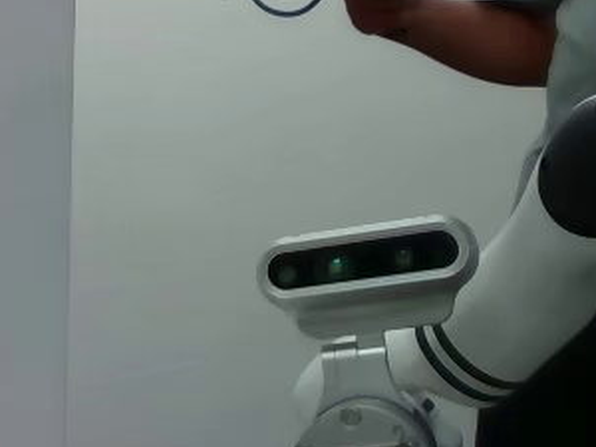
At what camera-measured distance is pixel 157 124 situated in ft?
7.082

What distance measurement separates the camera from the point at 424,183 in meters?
2.217

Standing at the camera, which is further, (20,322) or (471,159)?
(471,159)

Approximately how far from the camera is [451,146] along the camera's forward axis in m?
2.224

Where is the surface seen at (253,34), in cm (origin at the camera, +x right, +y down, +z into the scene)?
(-8.1, -34.3, 218.8)

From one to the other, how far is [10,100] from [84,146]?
4.226 ft

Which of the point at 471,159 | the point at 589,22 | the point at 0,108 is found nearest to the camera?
the point at 0,108

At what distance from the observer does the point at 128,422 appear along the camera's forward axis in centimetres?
212.9

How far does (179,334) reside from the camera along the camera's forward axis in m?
2.144

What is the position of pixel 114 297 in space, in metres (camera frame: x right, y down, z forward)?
(-0.325, 0.131, 2.130)

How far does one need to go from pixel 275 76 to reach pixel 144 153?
10.86 inches

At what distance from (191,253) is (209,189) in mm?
119

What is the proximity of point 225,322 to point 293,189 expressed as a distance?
0.268 metres

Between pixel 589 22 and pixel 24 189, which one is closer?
pixel 24 189

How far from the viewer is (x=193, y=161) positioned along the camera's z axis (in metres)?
2.161

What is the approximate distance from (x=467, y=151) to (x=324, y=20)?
0.352 meters

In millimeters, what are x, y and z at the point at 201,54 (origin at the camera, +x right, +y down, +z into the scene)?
(-174, -307, 2178)

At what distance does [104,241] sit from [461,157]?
2.178ft

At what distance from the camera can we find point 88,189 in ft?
6.983

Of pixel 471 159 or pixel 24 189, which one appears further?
pixel 471 159

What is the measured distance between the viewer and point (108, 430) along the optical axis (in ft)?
6.964

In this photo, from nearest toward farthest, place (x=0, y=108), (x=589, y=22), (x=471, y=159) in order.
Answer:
1. (x=0, y=108)
2. (x=589, y=22)
3. (x=471, y=159)

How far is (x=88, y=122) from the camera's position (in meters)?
2.135
